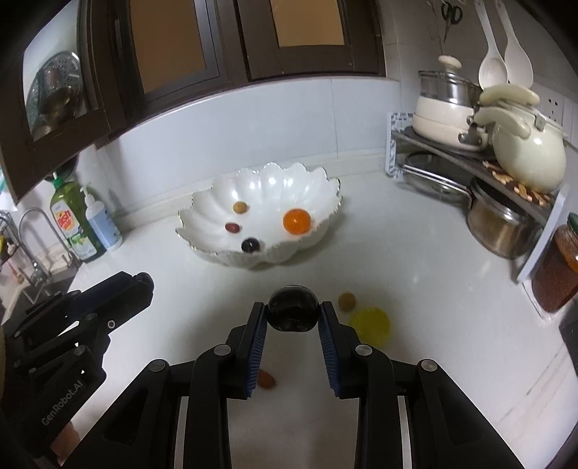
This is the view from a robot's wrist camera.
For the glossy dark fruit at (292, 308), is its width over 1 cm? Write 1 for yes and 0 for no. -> 1
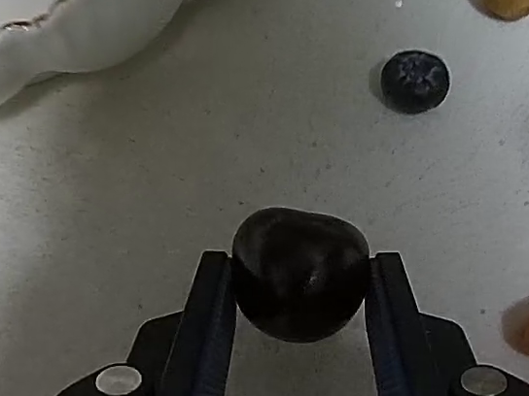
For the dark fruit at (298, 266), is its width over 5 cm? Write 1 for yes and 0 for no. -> 0
